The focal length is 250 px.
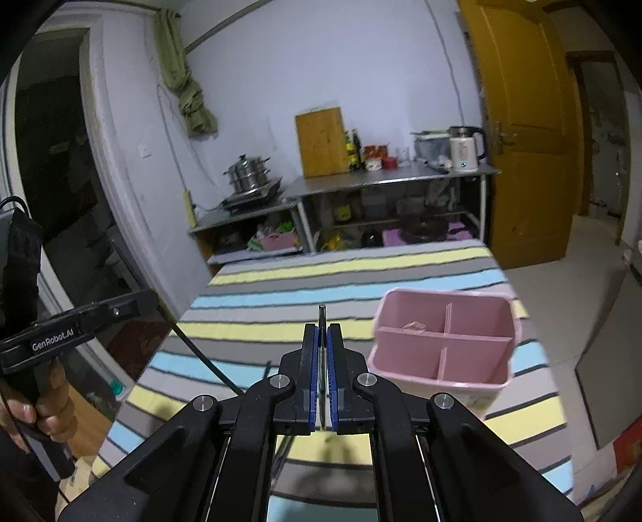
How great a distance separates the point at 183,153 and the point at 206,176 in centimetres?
27.3

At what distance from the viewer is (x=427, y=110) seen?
1237 millimetres

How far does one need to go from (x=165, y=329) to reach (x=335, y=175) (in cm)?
170.8

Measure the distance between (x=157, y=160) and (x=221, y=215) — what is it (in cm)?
55.4

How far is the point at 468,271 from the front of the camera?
1.505 feet

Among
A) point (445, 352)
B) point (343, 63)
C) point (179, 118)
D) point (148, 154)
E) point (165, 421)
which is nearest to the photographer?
point (445, 352)

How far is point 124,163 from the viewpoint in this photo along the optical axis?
0.922 meters

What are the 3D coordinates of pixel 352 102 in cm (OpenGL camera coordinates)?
(21.8, 105.8, -130.9)

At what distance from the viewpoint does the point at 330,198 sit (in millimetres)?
1542

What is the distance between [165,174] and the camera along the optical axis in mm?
1204

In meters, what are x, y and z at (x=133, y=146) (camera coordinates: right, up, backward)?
(-1.026, 0.679, -0.956)

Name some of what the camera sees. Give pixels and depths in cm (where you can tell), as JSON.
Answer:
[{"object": "kettle", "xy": [463, 149], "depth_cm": 96.2}, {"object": "pink divided utensil holder", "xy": [445, 345], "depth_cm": 21.8}, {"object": "slim metal stick", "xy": [322, 317]}]

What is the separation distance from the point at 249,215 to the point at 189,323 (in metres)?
0.874

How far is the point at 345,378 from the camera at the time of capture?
0.261 ft

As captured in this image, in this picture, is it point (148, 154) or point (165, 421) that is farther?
point (148, 154)

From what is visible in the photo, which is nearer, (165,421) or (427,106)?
(165,421)

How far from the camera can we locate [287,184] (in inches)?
65.56

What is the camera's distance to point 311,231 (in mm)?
1423
